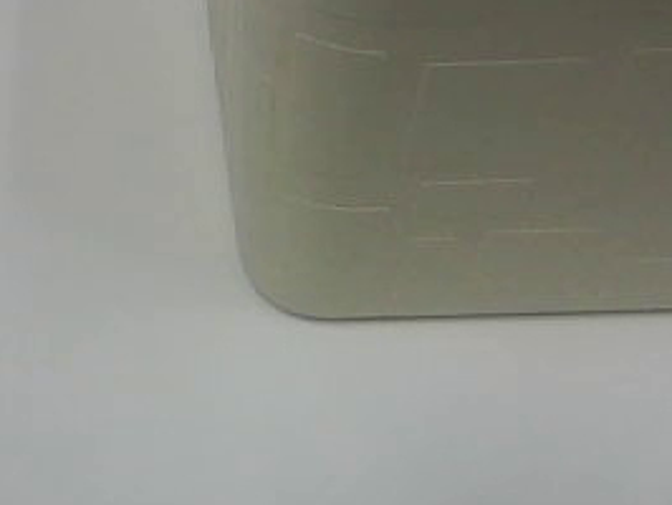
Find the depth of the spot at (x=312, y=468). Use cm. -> It's about 41.6 centimeters away.
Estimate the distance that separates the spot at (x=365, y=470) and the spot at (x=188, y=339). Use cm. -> It comes to 7.9 centimeters.
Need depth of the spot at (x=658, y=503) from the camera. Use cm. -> Around 42.5 centimeters.
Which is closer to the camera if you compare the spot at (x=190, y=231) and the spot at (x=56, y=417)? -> The spot at (x=56, y=417) is closer.
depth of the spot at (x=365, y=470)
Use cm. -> Maybe 41.8 centimeters.
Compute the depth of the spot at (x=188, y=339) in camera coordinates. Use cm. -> Roughly 44.7 centimeters.
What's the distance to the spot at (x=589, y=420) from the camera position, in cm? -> Roughly 44.5 centimeters.
